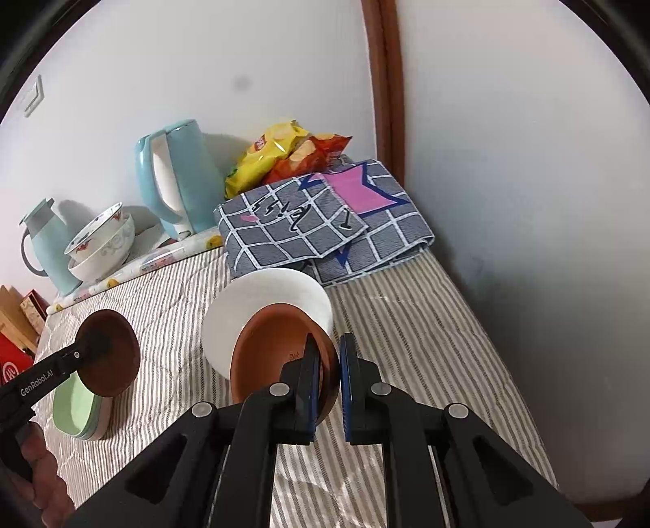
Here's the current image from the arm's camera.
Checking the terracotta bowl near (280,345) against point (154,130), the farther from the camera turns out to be point (154,130).
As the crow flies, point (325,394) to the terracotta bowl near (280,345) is 5cm.
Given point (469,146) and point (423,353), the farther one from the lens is point (469,146).
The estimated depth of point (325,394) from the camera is 9cm.
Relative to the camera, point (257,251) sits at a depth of 26cm.
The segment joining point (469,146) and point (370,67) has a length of 29cm.
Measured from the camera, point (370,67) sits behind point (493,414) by 21cm.
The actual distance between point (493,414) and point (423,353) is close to 10cm.
